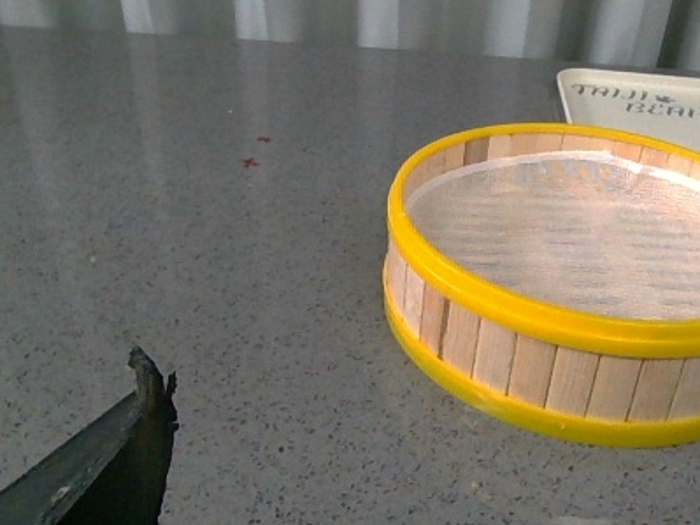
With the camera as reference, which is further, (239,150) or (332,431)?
(239,150)

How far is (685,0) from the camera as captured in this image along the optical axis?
0.766 meters

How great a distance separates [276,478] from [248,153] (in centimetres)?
32.2

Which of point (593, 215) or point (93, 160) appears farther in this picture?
point (93, 160)

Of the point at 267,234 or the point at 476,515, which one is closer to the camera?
the point at 476,515

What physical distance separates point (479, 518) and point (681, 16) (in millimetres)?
712

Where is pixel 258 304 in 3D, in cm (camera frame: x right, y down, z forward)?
(-5.0, 2.3, 39.1)

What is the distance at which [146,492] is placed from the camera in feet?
0.296

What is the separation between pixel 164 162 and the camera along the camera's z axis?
54.3 cm

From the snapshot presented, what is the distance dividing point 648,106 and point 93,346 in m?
0.571

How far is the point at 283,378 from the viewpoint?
13.45 inches

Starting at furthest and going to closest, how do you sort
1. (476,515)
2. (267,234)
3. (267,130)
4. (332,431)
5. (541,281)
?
(267,130), (267,234), (541,281), (332,431), (476,515)

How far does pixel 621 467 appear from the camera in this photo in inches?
11.60

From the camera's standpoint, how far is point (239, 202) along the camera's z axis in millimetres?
489

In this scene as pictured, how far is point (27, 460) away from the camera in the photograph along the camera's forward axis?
299 millimetres

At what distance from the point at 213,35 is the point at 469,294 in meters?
0.661

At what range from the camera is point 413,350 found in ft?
1.138

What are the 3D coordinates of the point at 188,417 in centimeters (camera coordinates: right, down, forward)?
(-7.2, 6.9, 32.0)

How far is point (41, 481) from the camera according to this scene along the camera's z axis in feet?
0.253

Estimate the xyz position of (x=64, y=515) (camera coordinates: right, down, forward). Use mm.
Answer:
(-29, 26, 73)

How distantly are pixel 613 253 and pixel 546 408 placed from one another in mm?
125

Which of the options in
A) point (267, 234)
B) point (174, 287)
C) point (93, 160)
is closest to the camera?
point (174, 287)

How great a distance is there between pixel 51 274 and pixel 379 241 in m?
0.195
